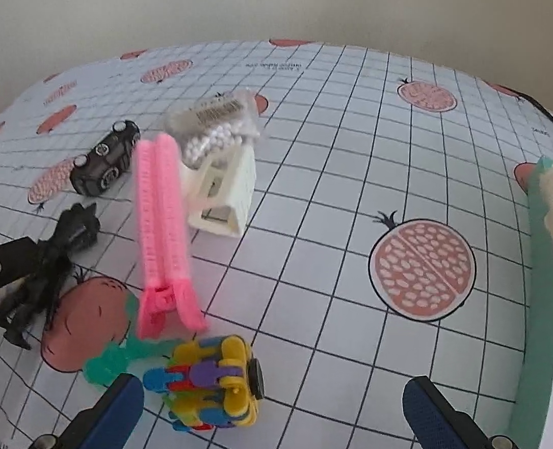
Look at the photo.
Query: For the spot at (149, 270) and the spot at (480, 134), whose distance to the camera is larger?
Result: The more distant is the spot at (480, 134).
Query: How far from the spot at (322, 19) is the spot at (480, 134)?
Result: About 33cm apart.
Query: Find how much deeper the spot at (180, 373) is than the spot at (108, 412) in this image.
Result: My estimate is 3cm.
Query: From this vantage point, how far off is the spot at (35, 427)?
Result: Somewhere near 11cm.
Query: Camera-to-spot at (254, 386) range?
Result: The camera is 11cm from the spot at (254, 386).
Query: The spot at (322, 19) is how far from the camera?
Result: The depth is 43cm.
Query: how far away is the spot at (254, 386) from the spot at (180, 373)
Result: Close to 3cm.
